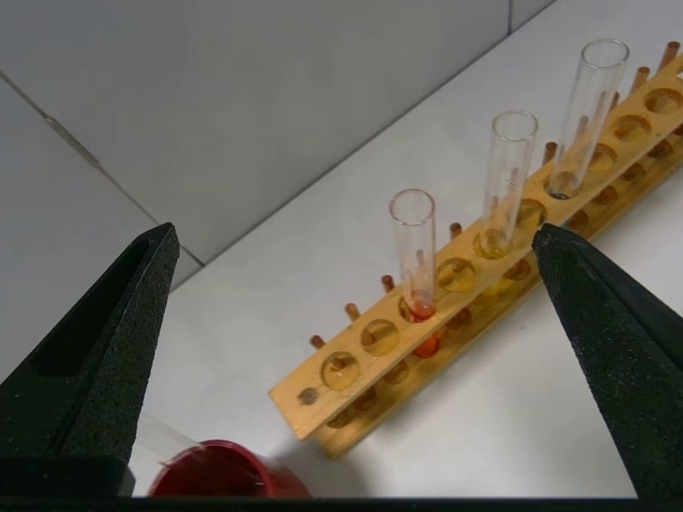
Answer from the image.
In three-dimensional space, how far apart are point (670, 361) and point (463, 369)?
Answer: Approximately 26.3 cm
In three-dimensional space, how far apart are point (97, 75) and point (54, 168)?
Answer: Approximately 7.1 cm
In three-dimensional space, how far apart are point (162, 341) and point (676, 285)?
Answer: Approximately 40.7 cm
